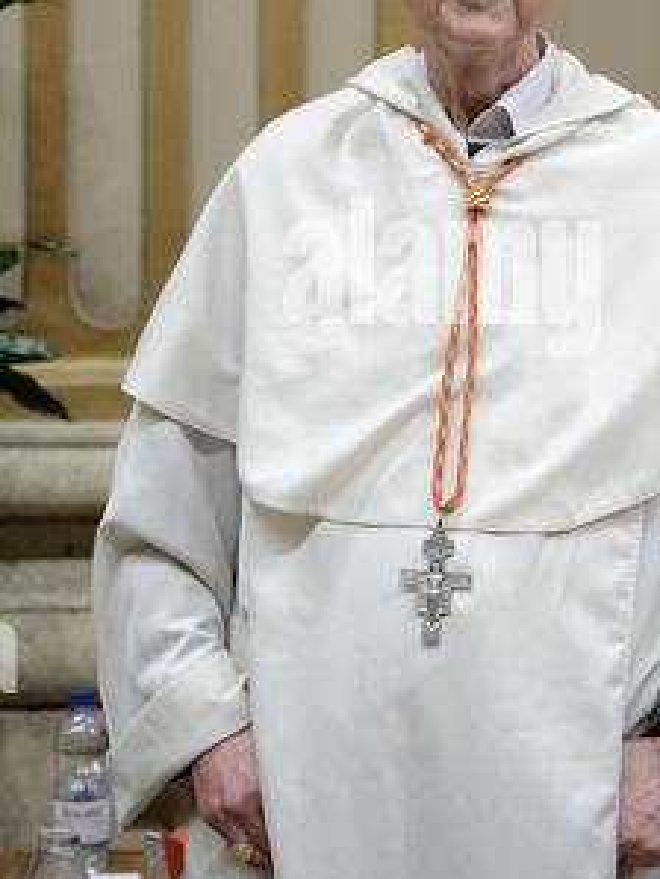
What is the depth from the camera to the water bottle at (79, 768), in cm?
300.0
